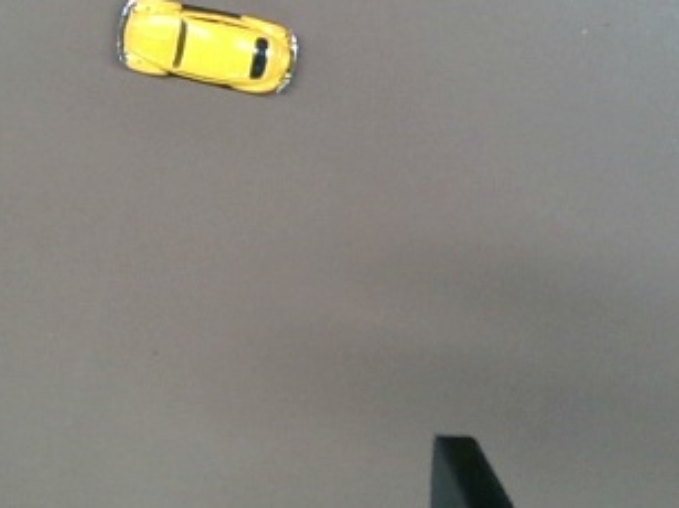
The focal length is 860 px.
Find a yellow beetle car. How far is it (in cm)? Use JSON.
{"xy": [166, 38], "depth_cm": 52.6}
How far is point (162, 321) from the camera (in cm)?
59.4
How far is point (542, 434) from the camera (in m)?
0.602
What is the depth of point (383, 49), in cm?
55.9
